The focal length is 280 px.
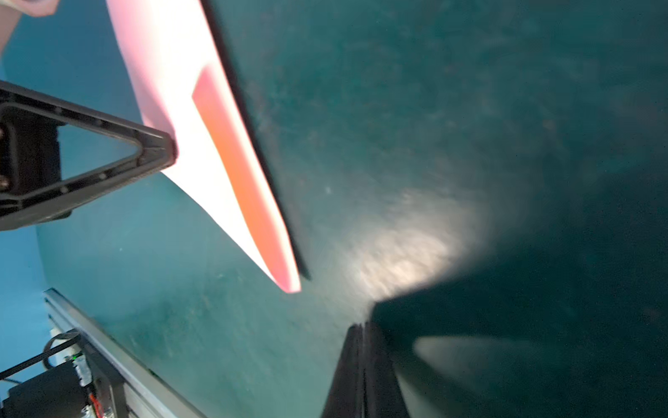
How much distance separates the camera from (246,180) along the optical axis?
127mm

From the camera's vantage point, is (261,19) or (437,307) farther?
(261,19)

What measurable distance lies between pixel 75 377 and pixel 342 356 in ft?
1.42

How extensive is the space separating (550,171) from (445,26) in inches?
1.62

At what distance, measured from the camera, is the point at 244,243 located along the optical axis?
0.455 feet

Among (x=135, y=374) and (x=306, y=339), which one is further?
(x=135, y=374)

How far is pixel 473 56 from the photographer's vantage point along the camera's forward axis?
0.206ft

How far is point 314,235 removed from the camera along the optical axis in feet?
0.36

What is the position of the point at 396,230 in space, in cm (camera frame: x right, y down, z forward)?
(1.9, 0.6, 8.7)

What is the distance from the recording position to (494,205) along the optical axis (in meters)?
0.07

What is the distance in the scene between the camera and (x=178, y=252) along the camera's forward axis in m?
0.19

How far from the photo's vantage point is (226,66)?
12.2cm

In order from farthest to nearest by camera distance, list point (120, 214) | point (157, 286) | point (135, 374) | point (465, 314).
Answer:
point (135, 374), point (120, 214), point (157, 286), point (465, 314)

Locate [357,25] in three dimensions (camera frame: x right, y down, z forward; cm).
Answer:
(0.7, -5.2, 8.0)

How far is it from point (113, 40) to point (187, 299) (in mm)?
166

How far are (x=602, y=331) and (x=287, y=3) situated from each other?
4.90 inches

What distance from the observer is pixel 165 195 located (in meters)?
0.18

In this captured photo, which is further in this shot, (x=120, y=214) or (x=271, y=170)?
(x=120, y=214)

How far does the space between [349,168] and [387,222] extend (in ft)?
0.07

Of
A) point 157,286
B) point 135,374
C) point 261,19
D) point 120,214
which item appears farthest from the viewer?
point 135,374

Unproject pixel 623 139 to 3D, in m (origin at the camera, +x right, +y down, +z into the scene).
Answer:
(0.057, -0.013, 0.050)

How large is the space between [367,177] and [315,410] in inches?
3.93

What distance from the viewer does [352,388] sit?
7.1 centimetres
